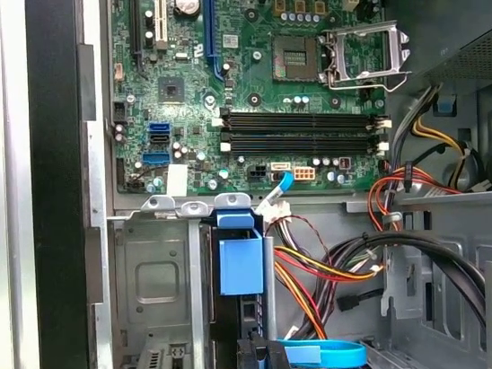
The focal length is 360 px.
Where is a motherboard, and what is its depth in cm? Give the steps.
Position in the image: (225, 105)
Edges: (112, 97), (383, 97)
Apparent size = 383 - 112 = 271 px
Physical size ≈ 24.3 cm
Depth = focal length * physical size / apparent size = 360 * 24.3 / 271 = 32.3 cm
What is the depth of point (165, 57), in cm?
30.0
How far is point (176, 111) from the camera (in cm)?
30.2
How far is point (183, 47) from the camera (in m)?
0.302
